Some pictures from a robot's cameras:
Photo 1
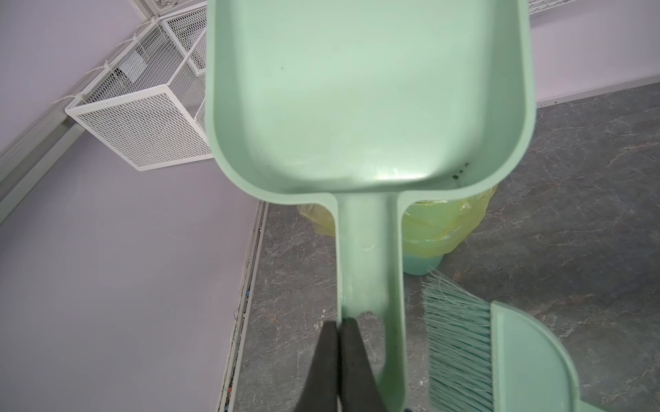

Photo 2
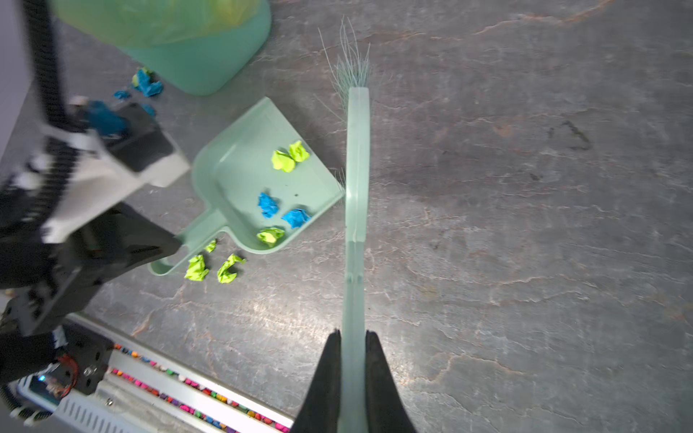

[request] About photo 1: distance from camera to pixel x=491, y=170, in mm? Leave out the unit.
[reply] 95
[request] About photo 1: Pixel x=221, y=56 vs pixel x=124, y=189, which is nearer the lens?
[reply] pixel x=221, y=56
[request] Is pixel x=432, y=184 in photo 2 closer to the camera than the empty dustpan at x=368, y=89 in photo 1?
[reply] no
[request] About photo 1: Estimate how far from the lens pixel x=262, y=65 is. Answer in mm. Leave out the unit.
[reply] 126
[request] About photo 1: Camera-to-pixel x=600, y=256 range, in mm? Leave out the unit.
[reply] 378
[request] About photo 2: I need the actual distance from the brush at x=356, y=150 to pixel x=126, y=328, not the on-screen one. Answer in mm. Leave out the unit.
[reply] 455
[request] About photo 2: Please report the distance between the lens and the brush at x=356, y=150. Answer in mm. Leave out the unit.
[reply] 104
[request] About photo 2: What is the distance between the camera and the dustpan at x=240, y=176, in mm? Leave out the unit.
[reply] 306
